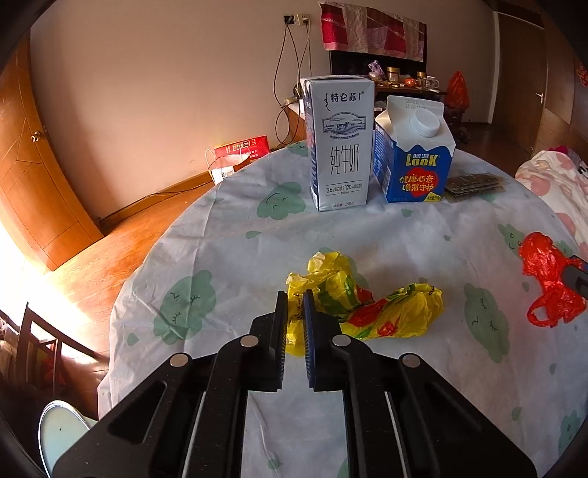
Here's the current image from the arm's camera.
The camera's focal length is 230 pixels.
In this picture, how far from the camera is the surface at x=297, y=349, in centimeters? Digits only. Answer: 11.8
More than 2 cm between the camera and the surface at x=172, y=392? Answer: Yep.
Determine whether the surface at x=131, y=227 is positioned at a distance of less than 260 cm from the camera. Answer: Yep.
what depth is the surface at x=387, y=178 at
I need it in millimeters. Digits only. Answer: 222
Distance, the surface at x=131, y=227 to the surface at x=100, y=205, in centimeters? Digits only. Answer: 35.8
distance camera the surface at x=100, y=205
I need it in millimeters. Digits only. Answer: 1208
